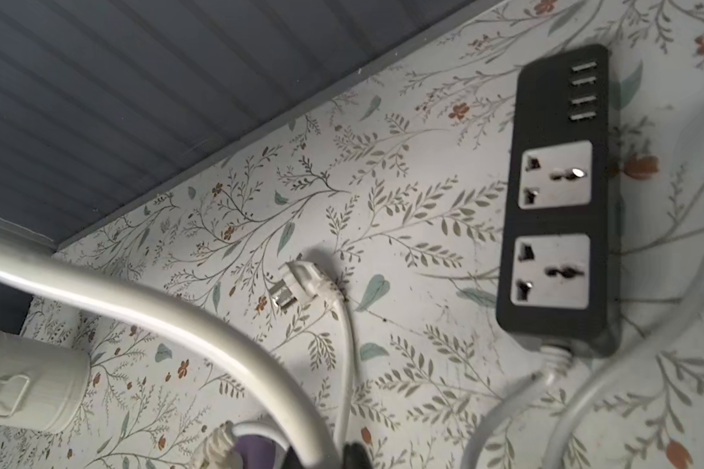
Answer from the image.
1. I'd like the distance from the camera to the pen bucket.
approximately 47.0 cm
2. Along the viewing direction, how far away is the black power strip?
approximately 21.2 cm
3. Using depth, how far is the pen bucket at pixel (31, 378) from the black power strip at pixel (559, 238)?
approximately 53.0 cm
